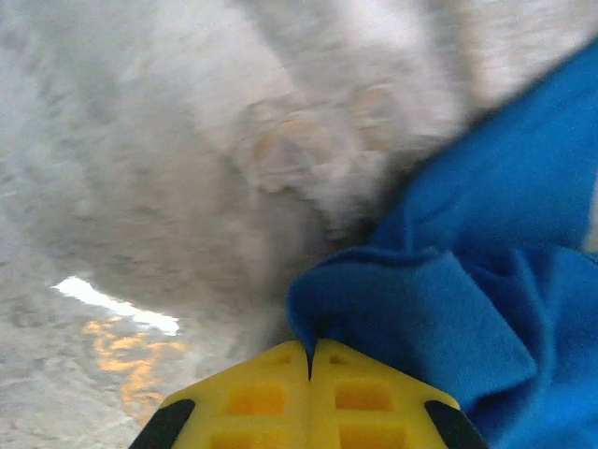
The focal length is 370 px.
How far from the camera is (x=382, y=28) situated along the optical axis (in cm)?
7.9

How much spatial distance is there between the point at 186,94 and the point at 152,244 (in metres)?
0.032

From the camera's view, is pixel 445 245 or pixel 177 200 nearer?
pixel 177 200

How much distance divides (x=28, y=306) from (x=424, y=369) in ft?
0.276

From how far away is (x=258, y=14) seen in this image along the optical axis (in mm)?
66

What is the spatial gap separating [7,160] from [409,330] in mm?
84

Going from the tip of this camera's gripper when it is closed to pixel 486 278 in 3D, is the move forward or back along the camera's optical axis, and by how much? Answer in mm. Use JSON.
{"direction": "forward", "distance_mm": 20}

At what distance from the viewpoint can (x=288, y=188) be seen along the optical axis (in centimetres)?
8.8

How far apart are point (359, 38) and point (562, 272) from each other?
0.355 feet

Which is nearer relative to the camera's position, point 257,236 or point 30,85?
point 30,85

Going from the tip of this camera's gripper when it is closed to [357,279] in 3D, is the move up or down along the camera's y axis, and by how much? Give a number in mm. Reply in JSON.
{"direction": "up", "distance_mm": 22}

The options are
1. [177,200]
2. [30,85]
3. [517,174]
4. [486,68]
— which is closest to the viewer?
[30,85]

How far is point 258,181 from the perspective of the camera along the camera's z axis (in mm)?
83

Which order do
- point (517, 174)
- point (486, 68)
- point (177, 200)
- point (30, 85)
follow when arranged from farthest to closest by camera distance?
point (517, 174) > point (486, 68) > point (177, 200) > point (30, 85)

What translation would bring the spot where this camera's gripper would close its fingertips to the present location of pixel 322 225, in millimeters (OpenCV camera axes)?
(4, -35, 7)

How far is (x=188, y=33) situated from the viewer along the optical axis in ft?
0.203

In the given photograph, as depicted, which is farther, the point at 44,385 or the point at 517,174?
the point at 517,174

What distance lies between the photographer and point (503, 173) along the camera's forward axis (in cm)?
11.8

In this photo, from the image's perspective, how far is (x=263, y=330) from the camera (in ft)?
0.358

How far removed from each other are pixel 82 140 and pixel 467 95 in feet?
0.313

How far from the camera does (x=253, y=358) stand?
80mm

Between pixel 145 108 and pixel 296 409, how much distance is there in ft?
0.190

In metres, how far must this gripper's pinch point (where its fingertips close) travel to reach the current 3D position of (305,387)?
0.026

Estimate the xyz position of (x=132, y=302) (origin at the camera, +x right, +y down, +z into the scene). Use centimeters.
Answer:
(-3.9, 1.8, 8.3)

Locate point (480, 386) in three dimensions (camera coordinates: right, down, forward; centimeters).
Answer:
(4.1, 3.7, 8.4)

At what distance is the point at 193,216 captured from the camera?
0.080m

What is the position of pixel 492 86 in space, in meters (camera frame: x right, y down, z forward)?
(0.055, -0.040, 0.105)
